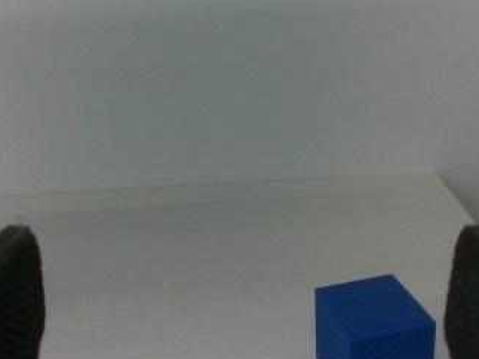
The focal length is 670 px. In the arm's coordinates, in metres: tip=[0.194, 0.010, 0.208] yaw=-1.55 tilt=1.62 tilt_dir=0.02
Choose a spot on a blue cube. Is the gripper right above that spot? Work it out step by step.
Blue cube: at (374, 321)
Where the gripper would land: below the picture
Gap right in the picture ≈ 0.074 m
Gap up in the picture ≈ 0.192 m
Picture right, in the arm's axes = (cos(yaw), sin(yaw)) = (cos(-1.55), sin(-1.55)) = (0.021, -1.000)
Picture up, in the arm's axes = (-sin(yaw), cos(yaw)) = (1.000, 0.021)
Move = gap right × picture right + gap up × picture up = 0.074 × (0.021, -1.000) + 0.192 × (1.000, 0.021) = (0.194, -0.070) m
Target = tip + move = (0.194, 0.010) + (0.194, -0.070) = (0.388, -0.060) m
Length of the move = √(0.194² + (-0.070)²) = 0.206 m
Lined up (within 0.02 m)? 0.206 ≥ 0.02, so no
